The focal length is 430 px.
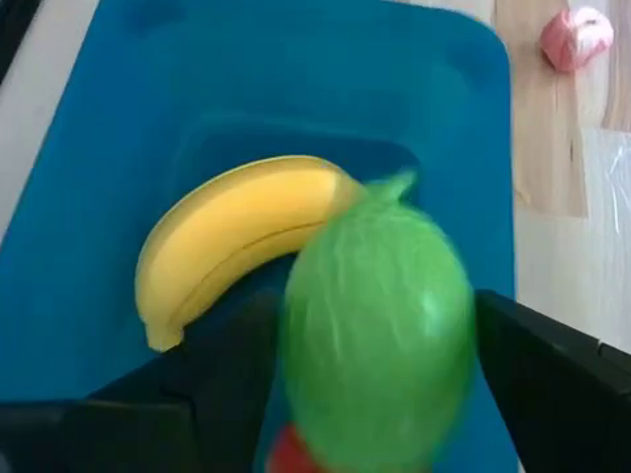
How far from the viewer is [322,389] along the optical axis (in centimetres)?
9.5

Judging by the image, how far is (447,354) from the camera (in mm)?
92

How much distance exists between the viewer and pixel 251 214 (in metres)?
0.144

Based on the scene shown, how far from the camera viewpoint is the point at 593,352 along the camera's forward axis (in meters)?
0.069

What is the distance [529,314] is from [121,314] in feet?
0.464

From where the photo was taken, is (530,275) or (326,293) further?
(530,275)

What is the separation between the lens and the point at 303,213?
14.6 centimetres

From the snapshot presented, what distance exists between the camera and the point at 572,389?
0.217ft

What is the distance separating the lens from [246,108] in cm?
17.7

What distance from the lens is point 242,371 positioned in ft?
0.260

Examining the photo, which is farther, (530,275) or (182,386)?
(530,275)

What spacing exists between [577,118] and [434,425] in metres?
0.175

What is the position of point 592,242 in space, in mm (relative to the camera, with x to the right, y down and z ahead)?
(120, 3, 177)

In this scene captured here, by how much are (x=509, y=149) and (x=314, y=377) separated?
92 millimetres

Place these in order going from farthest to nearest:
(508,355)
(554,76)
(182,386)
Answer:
1. (554,76)
2. (508,355)
3. (182,386)

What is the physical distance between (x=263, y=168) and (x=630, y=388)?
4.55 inches

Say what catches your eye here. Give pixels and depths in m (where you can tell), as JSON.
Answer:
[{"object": "yellow banana", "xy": [237, 237], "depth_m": 0.145}, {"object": "teal tupperware", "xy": [84, 263]}]

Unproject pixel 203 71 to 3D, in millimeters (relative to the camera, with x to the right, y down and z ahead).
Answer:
(-41, -61, 161)
